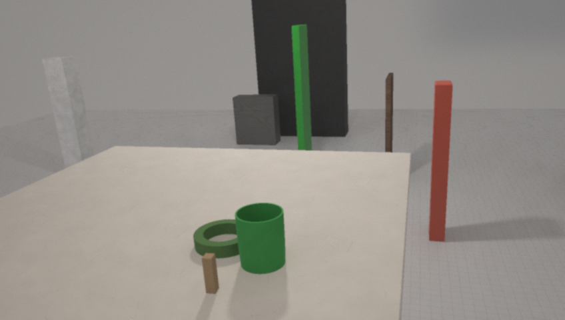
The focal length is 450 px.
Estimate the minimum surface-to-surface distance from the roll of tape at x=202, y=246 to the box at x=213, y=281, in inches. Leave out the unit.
3.6
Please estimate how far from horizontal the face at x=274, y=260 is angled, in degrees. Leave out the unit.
88
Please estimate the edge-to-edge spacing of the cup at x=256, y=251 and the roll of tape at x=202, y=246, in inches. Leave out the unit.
0.5
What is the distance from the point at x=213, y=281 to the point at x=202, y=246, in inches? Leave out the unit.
5.0
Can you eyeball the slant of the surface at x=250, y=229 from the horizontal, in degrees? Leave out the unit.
90
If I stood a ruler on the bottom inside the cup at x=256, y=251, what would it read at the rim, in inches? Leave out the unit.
3.5
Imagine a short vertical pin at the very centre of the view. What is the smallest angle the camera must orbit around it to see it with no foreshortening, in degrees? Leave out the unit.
17
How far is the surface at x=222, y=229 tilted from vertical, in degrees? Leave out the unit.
0
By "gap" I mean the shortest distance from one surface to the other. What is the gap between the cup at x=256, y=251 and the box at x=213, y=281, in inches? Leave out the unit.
2.3
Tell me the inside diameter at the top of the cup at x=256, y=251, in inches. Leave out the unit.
3.0
